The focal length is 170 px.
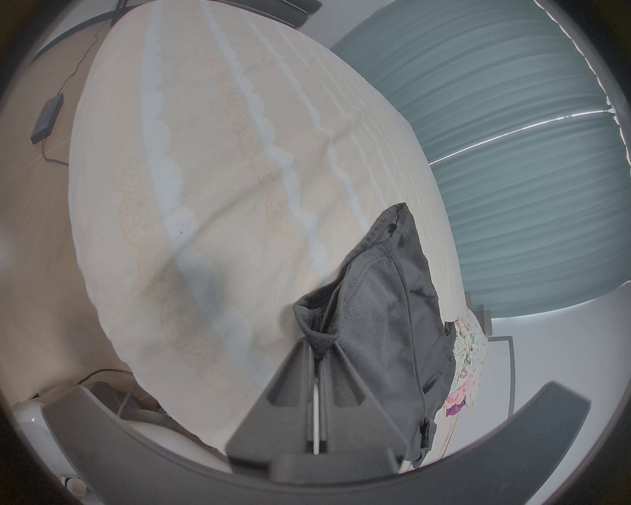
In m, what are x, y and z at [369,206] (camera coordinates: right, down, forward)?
(0.065, -0.055, 0.194)

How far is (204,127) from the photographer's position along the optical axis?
0.264ft

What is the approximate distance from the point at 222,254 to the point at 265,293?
0.031 metres

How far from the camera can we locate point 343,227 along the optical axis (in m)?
0.152

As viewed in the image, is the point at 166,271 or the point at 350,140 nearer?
the point at 166,271

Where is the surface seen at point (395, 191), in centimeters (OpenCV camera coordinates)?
(14.1, -10.7, 27.1)

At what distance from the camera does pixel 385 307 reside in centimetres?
15.4

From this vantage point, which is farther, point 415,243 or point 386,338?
point 415,243

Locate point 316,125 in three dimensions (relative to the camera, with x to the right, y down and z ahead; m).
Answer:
(0.002, -0.134, 0.155)

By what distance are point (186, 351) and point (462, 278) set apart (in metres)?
2.064

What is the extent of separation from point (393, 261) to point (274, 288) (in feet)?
0.410

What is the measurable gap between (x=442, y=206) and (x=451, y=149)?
2.262 feet

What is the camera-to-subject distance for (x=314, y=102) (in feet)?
0.538

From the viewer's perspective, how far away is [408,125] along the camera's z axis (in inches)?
34.83

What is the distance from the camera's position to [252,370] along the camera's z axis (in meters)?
0.077

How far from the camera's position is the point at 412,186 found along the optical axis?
0.370 meters

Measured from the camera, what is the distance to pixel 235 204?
0.089m

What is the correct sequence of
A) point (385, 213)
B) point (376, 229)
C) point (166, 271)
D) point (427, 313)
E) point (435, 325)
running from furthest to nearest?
1. point (435, 325)
2. point (427, 313)
3. point (385, 213)
4. point (376, 229)
5. point (166, 271)

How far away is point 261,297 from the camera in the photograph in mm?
90

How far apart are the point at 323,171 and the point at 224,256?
0.379ft

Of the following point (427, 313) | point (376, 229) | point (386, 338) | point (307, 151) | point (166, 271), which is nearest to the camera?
point (166, 271)

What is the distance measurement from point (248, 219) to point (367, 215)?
136 millimetres
